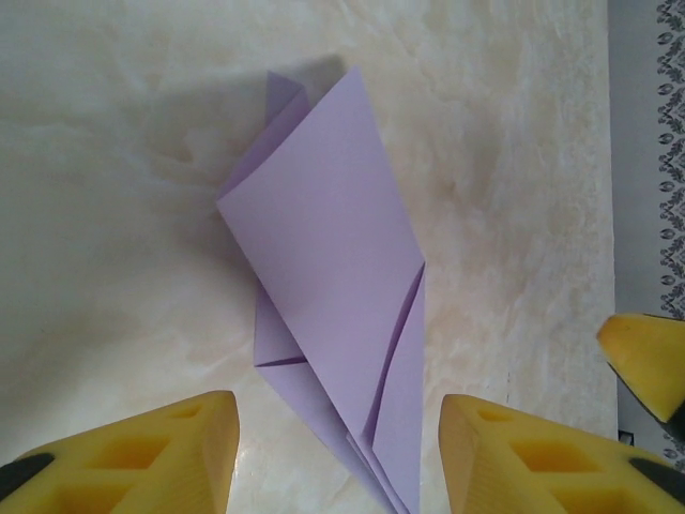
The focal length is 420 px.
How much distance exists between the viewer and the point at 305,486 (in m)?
0.16

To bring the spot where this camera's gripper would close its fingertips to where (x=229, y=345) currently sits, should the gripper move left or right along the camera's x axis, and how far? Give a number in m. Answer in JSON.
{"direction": "left", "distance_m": 0.034}

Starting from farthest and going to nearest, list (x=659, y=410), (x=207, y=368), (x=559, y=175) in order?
(x=559, y=175)
(x=659, y=410)
(x=207, y=368)

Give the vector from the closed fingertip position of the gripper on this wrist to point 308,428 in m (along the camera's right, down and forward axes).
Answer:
(-0.011, 0.028, 0.063)

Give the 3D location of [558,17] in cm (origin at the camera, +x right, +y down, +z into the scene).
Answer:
(19.0, -20.7, 35.5)

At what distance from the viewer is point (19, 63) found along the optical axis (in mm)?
94

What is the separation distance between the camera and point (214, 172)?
0.13 m

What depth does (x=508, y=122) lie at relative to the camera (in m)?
0.28

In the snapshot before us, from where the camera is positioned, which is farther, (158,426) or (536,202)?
(536,202)

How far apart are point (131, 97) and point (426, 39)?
0.16 m

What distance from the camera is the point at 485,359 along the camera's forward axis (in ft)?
0.85

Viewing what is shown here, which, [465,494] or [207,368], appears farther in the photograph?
[207,368]

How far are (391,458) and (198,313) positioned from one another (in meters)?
0.10

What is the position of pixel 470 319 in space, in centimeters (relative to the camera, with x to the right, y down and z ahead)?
(7.9, 3.5, 24.6)

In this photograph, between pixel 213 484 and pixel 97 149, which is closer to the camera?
pixel 213 484

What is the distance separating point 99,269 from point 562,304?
0.37 meters

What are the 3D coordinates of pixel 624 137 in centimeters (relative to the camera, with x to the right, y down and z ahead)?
(37.6, -16.0, 54.1)

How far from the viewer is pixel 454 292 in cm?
23.3

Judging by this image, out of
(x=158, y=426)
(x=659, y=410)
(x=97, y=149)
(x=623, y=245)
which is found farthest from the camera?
(x=623, y=245)

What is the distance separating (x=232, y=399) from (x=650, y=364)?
23.1 cm

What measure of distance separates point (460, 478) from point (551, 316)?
1.013ft

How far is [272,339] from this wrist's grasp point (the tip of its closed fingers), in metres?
0.06

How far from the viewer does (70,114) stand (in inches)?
3.98

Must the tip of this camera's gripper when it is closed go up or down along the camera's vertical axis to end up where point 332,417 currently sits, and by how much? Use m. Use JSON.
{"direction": "down", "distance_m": 0.027}

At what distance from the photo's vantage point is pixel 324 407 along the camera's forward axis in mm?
163

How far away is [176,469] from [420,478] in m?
0.17

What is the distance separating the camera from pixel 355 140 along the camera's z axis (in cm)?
15.5
